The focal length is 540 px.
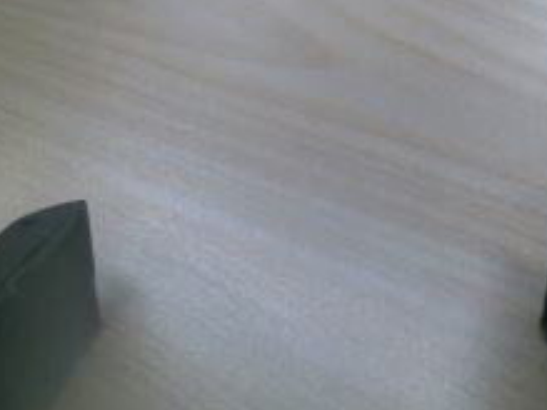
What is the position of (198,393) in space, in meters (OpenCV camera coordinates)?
(-0.013, 0.033, 0.096)

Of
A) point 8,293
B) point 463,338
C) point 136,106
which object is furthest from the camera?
point 136,106

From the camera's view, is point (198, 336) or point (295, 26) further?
point (295, 26)

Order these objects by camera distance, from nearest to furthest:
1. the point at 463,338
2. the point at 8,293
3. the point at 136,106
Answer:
the point at 8,293, the point at 463,338, the point at 136,106

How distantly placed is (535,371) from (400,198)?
0.04 meters

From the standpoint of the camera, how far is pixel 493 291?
4.09 inches

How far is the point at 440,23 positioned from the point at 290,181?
5.9 cm

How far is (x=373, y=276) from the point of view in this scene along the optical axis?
0.346 ft

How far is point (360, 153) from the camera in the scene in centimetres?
11.8

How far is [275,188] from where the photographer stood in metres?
0.11

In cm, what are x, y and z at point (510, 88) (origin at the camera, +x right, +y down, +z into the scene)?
(5.5, -2.7, 12.6)

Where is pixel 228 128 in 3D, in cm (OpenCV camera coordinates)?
(-1.0, -1.7, 12.1)

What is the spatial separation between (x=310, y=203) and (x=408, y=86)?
0.04 m

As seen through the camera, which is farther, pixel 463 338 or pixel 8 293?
pixel 463 338

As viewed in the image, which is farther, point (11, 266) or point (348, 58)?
point (348, 58)

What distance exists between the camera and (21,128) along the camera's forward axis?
121mm

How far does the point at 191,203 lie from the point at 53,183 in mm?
30

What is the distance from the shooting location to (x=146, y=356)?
0.10 m

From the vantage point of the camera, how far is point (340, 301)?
10.3 cm

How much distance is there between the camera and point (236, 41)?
5.22 inches

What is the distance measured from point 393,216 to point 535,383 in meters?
0.04

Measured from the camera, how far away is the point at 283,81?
12.7cm
